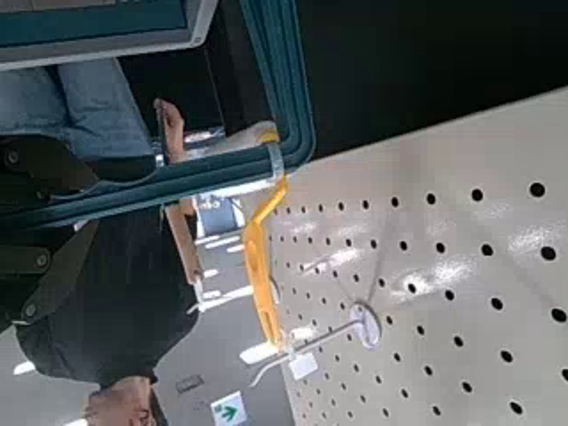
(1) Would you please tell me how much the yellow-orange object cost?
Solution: I'm sorry, but I can't tell its price from the photo.
(2) Check: the handle @ <297, 89> nearer than 8 centimetres to camera? Write 1 for yes and 0 for no.
Solution: 0
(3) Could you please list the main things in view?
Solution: Person, pegboard, hook, yellow-orange object, teal frame, green sign
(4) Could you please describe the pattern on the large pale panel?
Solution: It has rows of evenly spaced dark round holes.
(5) Compute the norm of the vector from the handle @ <297, 89> to point <453, 220>. Round it. Don't use digits.
Solution: Twelve centimetres
